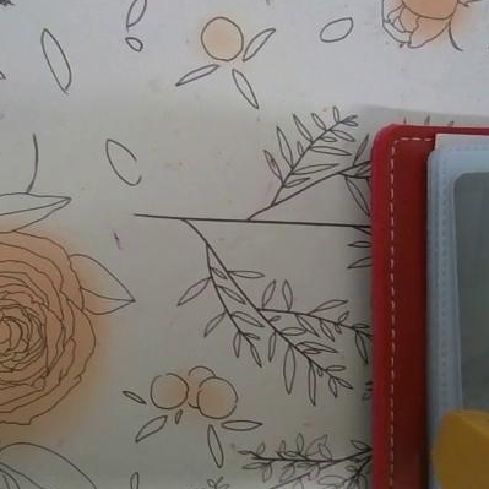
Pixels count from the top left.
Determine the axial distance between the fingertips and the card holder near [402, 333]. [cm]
1.2 cm

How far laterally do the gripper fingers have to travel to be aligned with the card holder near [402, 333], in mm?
40 mm to the right

